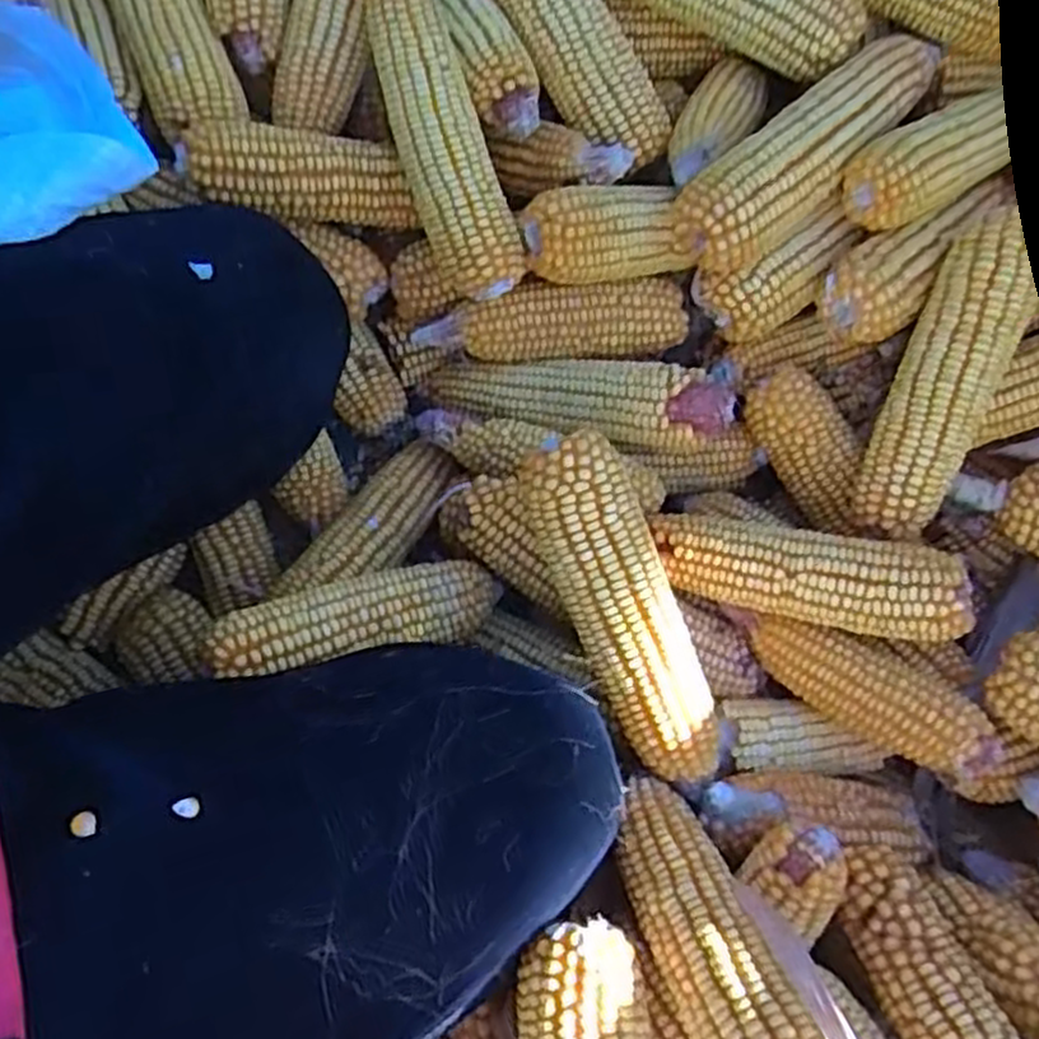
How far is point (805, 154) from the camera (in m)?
0.52
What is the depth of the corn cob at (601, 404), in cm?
57.6
